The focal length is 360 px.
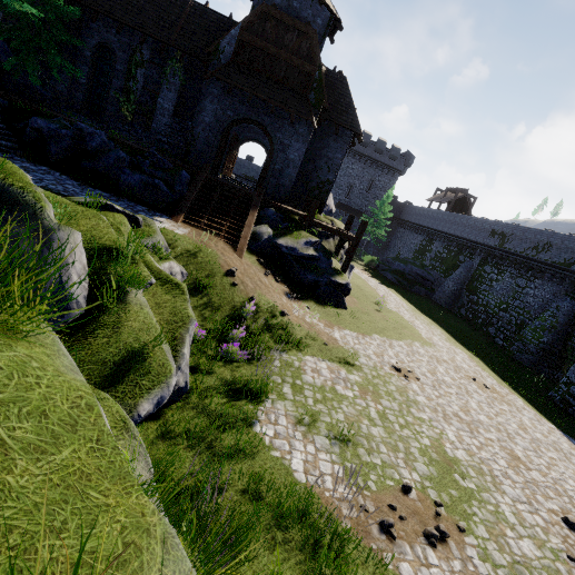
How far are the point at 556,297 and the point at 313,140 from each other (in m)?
22.3

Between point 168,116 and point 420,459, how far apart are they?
23.0 m

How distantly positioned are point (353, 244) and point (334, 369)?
983cm

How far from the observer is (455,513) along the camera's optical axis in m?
7.63

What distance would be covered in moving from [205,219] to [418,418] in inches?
475

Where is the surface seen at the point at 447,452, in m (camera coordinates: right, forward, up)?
(4.61, 9.94, -4.73)

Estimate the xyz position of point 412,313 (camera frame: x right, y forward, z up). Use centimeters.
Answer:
(982, 2769, -203)

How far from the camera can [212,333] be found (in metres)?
10.9

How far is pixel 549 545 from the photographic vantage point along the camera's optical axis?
25.5ft

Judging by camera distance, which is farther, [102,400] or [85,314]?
[85,314]

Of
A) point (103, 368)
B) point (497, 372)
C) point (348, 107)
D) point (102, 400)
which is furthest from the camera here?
point (348, 107)

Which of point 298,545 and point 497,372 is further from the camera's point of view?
point 497,372

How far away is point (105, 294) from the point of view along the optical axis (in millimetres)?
6387

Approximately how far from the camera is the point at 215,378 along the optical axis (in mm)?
9107

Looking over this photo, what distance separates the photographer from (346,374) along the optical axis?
12228 millimetres

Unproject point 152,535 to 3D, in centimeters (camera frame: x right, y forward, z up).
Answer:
(-73, 191, -135)

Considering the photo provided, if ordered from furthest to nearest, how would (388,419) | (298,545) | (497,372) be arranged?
(497,372), (388,419), (298,545)

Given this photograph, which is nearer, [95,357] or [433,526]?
[95,357]

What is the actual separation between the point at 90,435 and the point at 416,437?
9.92 metres

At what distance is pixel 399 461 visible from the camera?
870 cm

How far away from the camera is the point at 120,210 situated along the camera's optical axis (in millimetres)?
11303

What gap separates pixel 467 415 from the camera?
42.3 ft

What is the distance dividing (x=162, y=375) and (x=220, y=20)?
2427 cm
